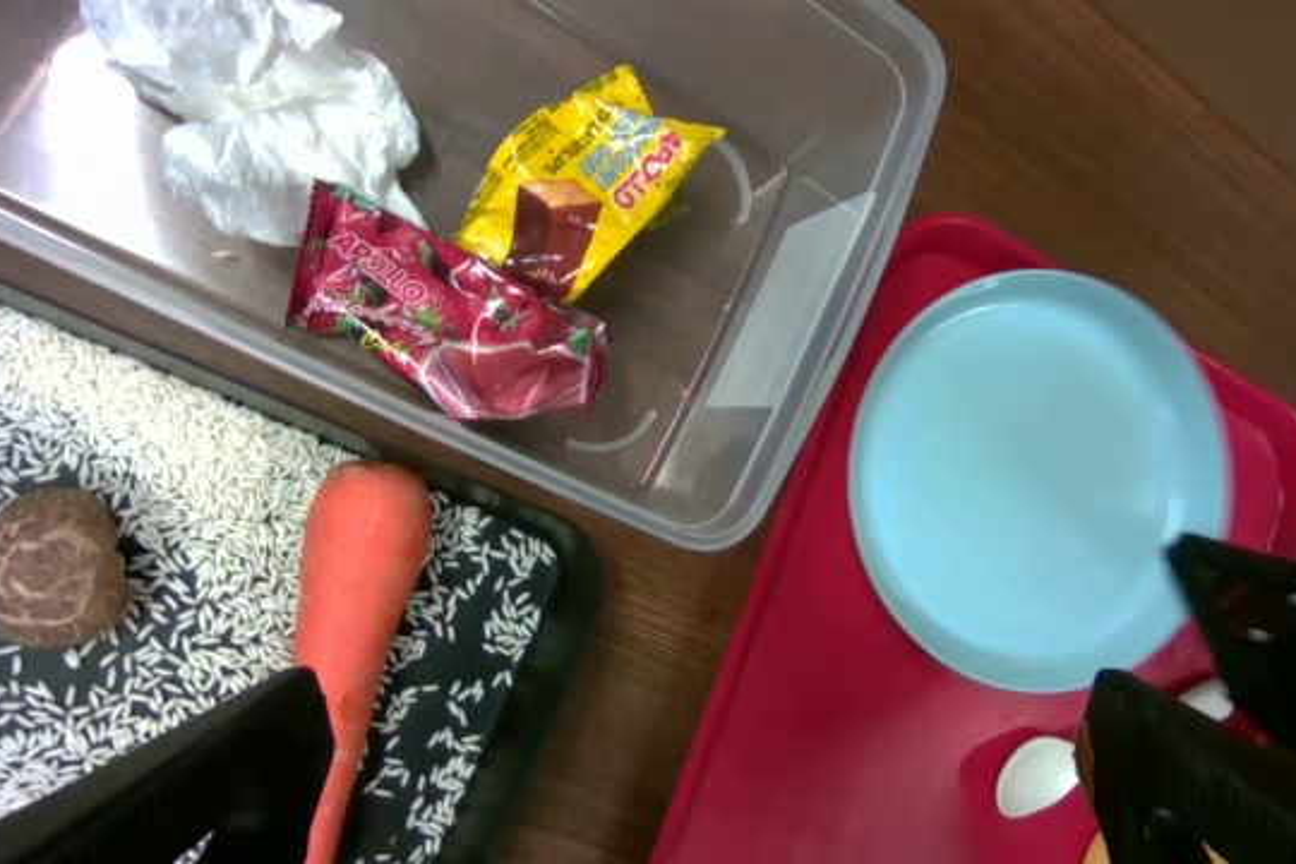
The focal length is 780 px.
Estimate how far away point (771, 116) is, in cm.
31.8
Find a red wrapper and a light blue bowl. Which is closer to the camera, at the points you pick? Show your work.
Red wrapper: at (500, 349), depth ~ 26.1 cm
Light blue bowl: at (1038, 454), depth ~ 37.3 cm
Comparison: 26.1 < 37.3
Closer: red wrapper
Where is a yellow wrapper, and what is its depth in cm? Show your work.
Location: (591, 166)
Edge pixels: (509, 267), (644, 98)
Apparent size = sqrt((644 - 509)**2 + (267 - 98)**2) = 216 px
Physical size ~ 8.1 cm
Depth = focal length * physical size / apparent size = 780 * 8.1 / 216 = 29.2 cm
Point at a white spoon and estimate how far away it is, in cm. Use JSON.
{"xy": [1038, 778], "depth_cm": 35.7}
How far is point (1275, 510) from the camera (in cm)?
42.7
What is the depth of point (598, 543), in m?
0.31
